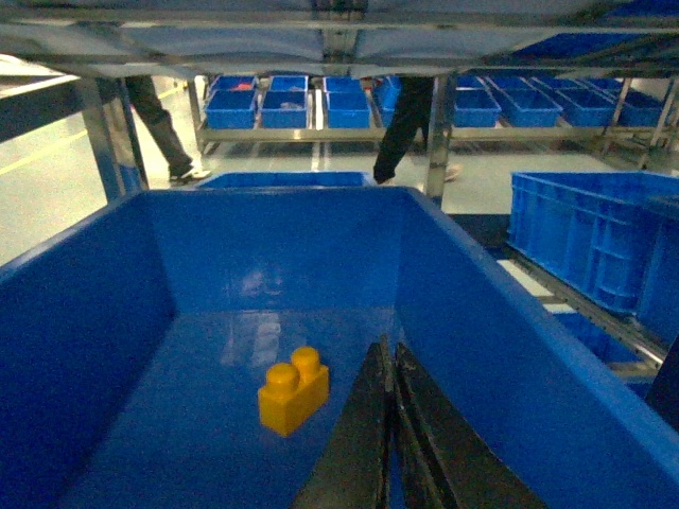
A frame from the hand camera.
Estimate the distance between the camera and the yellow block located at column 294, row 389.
0.372 m.
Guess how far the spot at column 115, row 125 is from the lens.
0.821 m.
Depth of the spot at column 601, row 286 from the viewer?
0.634 m.
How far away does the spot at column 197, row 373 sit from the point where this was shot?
0.461 m.
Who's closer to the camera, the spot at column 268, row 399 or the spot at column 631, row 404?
The spot at column 631, row 404.
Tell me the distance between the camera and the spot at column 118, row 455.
0.363 m.
